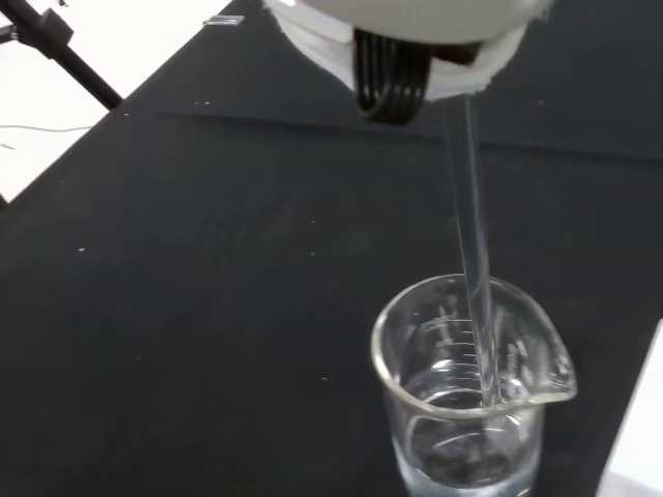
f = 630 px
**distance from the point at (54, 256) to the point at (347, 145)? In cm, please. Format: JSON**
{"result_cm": 24.2}

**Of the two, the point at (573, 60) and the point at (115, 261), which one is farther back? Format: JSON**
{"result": "point at (573, 60)"}

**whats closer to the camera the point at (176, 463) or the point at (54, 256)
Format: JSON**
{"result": "point at (176, 463)"}

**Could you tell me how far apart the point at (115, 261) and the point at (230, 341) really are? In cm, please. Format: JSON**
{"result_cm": 12.8}

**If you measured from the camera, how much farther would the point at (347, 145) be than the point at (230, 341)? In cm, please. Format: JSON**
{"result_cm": 12.5}

